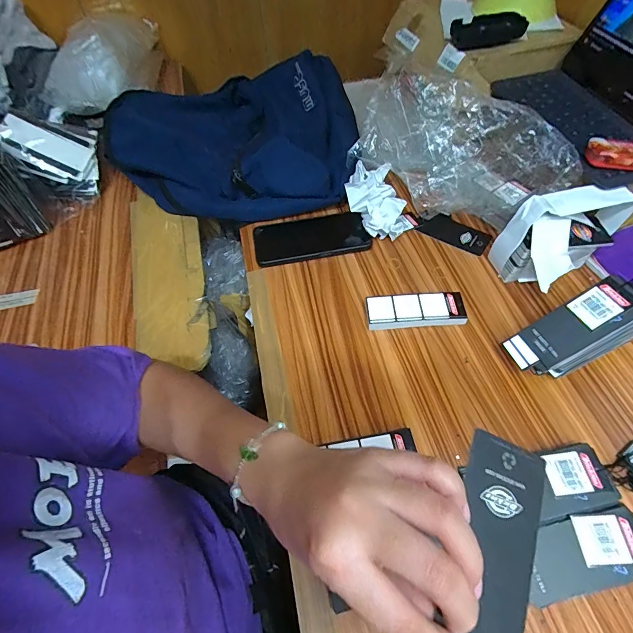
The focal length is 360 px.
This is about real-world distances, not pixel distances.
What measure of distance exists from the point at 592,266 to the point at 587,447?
0.892 feet

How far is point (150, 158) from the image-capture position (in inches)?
23.87

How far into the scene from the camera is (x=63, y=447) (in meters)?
0.226

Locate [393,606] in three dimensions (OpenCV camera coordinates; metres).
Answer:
(0.031, 0.118, 0.146)

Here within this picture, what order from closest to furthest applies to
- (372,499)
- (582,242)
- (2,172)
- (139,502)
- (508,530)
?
(372,499) < (508,530) < (139,502) < (582,242) < (2,172)

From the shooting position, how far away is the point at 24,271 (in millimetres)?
540

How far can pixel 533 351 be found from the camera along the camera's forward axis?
387 millimetres

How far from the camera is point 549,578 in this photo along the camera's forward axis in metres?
0.301

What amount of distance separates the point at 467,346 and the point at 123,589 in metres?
0.389

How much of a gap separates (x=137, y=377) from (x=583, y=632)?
0.425 metres

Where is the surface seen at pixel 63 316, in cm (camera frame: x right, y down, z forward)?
(-34.4, 0.0, 48.7)

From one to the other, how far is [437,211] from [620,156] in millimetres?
211

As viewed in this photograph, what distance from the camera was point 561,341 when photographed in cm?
37.5

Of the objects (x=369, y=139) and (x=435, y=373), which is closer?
(x=435, y=373)

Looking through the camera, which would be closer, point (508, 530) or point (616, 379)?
point (508, 530)

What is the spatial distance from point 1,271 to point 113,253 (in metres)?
0.161

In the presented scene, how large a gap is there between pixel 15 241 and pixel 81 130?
21.5 centimetres

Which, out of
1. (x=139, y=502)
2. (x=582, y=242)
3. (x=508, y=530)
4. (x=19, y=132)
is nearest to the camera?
(x=508, y=530)

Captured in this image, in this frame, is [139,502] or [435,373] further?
[435,373]

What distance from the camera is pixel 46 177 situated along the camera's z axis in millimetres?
588

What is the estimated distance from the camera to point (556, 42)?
1.860 ft

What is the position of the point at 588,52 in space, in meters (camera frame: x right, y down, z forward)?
(0.402, -0.390, 0.530)

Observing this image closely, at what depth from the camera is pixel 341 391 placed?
1.367 ft
